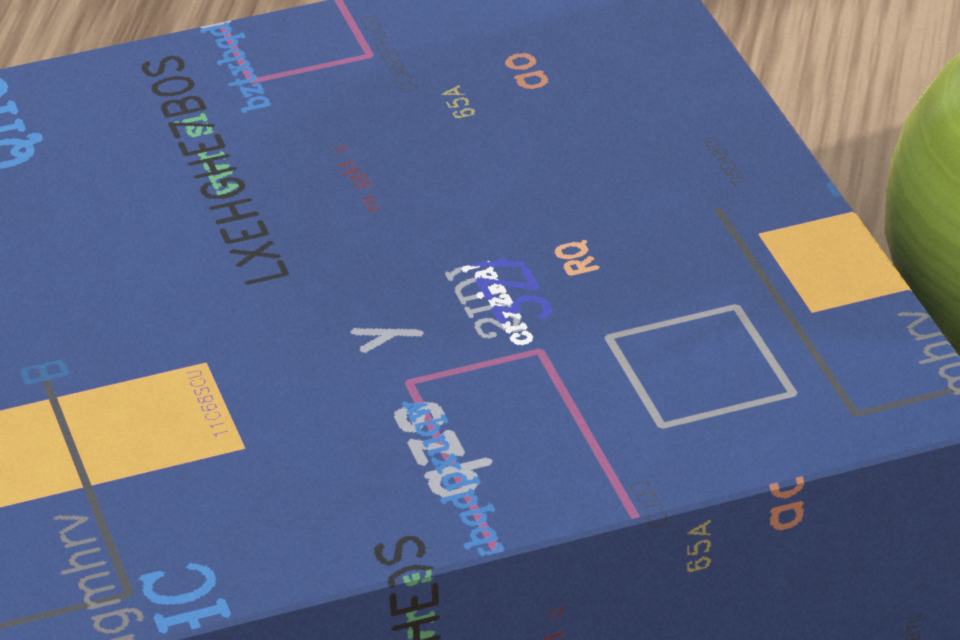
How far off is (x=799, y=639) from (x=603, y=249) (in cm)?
8.5

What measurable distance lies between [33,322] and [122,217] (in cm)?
3.5

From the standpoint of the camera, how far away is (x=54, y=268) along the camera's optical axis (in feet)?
2.261

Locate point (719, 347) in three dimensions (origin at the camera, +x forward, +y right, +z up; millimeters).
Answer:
(663, 44, -5)

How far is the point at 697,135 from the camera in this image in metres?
0.717

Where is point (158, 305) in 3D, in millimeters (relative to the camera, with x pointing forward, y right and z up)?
(679, -60, 3)

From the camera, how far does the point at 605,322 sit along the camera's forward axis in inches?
26.39

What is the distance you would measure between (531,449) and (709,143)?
0.100 m

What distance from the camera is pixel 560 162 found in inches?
27.99

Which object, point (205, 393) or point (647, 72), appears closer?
point (205, 393)

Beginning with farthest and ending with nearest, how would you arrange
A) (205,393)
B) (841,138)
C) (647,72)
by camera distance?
1. (841,138)
2. (647,72)
3. (205,393)

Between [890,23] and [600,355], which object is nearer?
[600,355]

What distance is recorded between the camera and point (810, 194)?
700 mm

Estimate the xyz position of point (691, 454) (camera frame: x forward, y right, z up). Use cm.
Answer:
(63.9, 3.7, -2.4)

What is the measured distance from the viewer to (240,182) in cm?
70.9

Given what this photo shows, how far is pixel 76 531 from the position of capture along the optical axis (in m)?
0.629

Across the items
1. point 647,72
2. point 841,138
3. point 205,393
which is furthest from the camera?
point 841,138

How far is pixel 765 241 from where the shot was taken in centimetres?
68.8

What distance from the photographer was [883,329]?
0.666 m

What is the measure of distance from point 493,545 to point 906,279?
0.127 meters

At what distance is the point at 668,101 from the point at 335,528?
0.142m

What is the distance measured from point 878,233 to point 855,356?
0.121 metres
